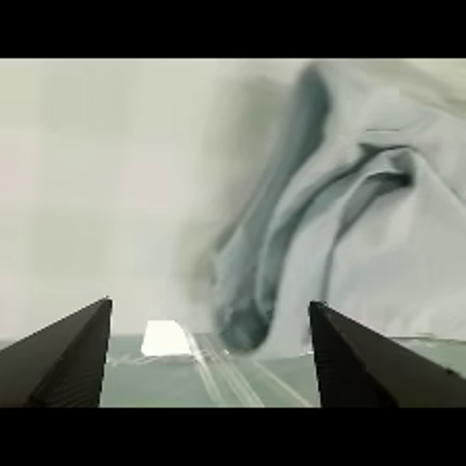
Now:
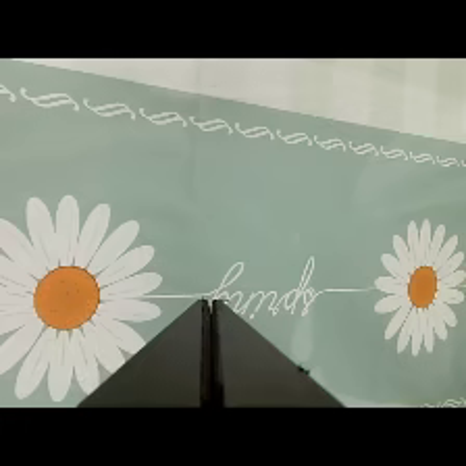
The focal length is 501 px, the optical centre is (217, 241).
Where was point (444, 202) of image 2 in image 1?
out of view
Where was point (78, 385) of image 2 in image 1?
out of view
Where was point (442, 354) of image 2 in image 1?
out of view
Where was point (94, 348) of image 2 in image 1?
out of view
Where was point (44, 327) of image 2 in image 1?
out of view
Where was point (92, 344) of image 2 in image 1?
out of view
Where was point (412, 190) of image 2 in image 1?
out of view
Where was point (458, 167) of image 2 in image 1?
out of view
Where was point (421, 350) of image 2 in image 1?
out of view
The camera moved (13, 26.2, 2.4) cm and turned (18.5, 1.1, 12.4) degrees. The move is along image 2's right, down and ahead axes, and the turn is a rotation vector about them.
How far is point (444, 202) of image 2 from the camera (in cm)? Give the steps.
Same point in image 1: out of view, so can't triangulate
Depth: about 45.5 cm
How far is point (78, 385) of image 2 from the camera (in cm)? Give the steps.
Same point in image 1: out of view, so can't triangulate
Depth: about 30.3 cm
